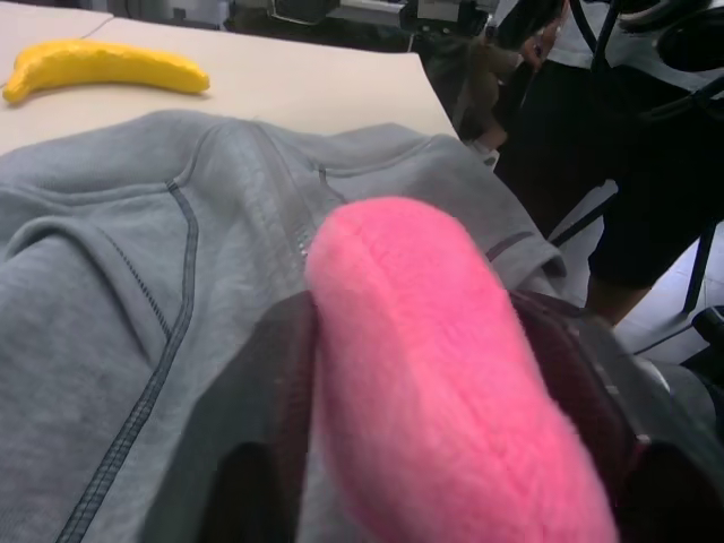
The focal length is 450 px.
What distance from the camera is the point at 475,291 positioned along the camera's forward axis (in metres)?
0.081

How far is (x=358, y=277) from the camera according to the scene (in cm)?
8.1

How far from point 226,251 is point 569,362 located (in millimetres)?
150

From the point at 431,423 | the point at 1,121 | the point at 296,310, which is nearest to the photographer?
the point at 431,423

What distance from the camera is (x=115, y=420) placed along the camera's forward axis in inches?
4.62

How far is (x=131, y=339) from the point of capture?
136 mm

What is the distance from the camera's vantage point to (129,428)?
0.393 ft

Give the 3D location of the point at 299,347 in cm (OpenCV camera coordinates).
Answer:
(-1.0, 1.2, 7.3)

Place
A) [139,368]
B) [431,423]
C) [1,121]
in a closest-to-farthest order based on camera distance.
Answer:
[431,423]
[139,368]
[1,121]

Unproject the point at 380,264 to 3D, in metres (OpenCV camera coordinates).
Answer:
(0.003, -0.002, 0.082)

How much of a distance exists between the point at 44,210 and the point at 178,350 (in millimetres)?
118

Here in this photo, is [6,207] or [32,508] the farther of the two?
[6,207]

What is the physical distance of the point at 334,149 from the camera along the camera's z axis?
0.303m

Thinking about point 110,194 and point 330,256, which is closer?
point 330,256

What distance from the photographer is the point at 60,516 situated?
0.328 ft

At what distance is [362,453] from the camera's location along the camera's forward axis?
0.224 feet

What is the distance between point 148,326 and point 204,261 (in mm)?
49

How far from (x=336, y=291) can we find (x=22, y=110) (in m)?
0.374

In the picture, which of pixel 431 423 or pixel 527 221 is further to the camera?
pixel 527 221

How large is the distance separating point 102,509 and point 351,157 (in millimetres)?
235

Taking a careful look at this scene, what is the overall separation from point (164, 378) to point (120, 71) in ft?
1.169

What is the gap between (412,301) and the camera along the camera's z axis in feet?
0.249

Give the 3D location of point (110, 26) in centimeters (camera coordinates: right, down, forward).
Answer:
(-29.6, -29.1, 51.9)
